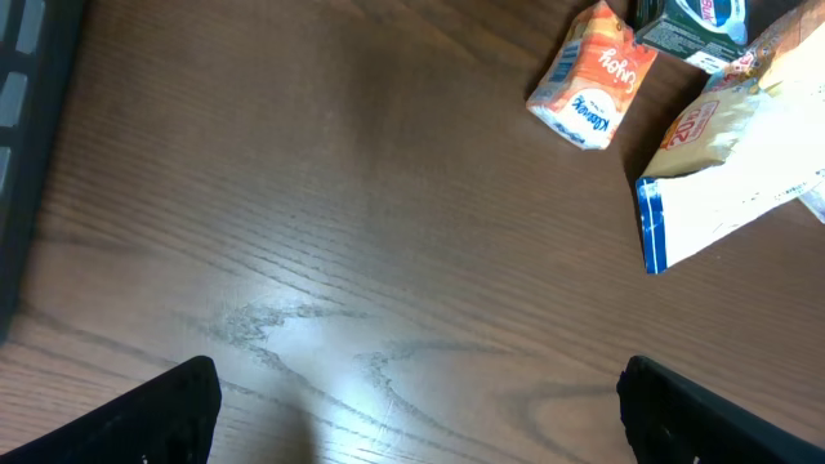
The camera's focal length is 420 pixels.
[request] Up-down offset from the TCP line to the packet at (583, 96), per the wrist camera? Tell me briefly.
[reply] Move 3.7 centimetres up.
[request] Which way and how far, horizontally and vertically, to line the fingers up with the dark green box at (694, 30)? Tell me briefly.
[reply] Just 16.0 centimetres to the right and 7.2 centimetres up.
[request] if the hand moves 40 centimetres straight ahead, does it still fall short of the dark green box
Yes or no?
[reply] No.
[request] How much more must the gripper move forward for its fingers to be level with the packet at (583, 96)? Tell me briefly.
[reply] 18.4 centimetres or so.
